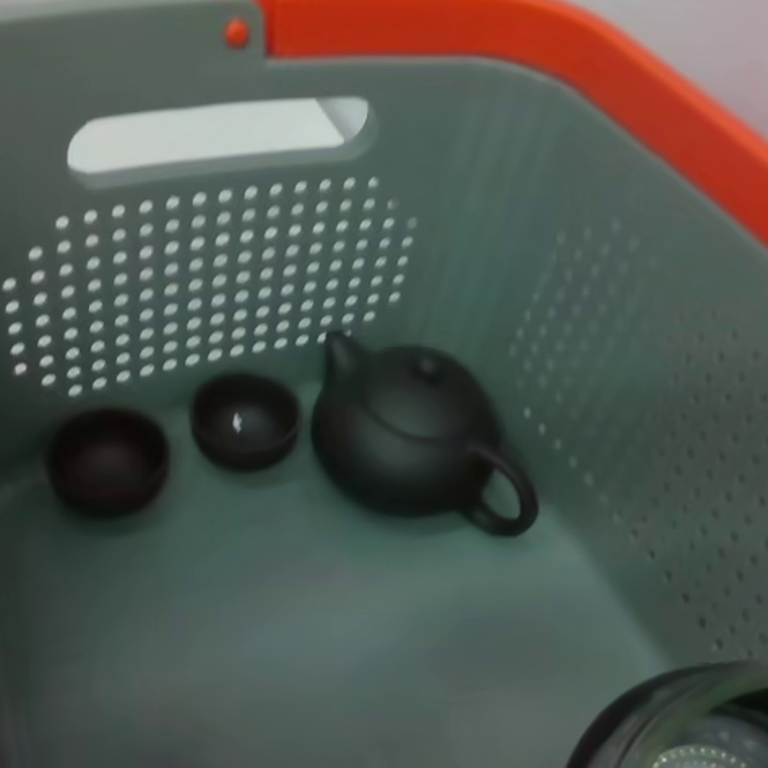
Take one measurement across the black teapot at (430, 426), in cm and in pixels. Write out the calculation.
True span ≈ 7.2 cm
Endpoints: (413, 514), (445, 354)
Span in the image = √((445 − 413)² + (514 − 354)²) = 163 px
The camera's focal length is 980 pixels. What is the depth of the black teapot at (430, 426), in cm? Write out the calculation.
Depth = focal length × true span ÷ span in the image = 980 × 7.2 ÷ 163 = 43.3 cm
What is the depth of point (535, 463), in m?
0.443
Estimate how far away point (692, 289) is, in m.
0.340
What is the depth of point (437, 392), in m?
0.414
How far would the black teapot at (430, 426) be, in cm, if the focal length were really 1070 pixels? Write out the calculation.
Depth = focal length × true span ÷ span in the image = 1070 × 7.2 ÷ 163 = 47.3 cm
